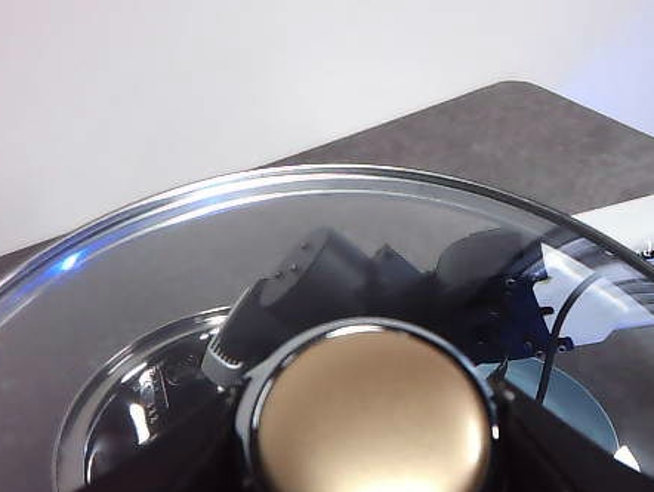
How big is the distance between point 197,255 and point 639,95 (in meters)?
1.714

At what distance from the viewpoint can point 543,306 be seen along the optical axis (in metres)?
0.208

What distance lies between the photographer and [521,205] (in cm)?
20.9

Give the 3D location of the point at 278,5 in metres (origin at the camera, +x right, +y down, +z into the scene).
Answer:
(-0.063, -0.322, 0.915)

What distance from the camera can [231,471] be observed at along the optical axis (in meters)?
0.109

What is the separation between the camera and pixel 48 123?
81.5 cm

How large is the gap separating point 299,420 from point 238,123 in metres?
0.901

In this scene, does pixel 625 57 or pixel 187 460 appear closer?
pixel 187 460

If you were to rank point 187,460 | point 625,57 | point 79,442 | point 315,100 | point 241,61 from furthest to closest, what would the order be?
1. point 625,57
2. point 315,100
3. point 241,61
4. point 79,442
5. point 187,460

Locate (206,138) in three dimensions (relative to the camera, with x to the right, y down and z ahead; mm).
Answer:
(-167, -149, 954)

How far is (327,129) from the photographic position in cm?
108.4

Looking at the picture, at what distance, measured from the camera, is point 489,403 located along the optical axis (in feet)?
0.364

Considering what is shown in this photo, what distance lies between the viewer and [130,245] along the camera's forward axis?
0.203m

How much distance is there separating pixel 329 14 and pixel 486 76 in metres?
0.408

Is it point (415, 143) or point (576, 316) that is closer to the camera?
point (576, 316)

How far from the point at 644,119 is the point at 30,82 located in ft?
4.973

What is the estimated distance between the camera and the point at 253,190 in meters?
0.213

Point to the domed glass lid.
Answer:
[108, 289]
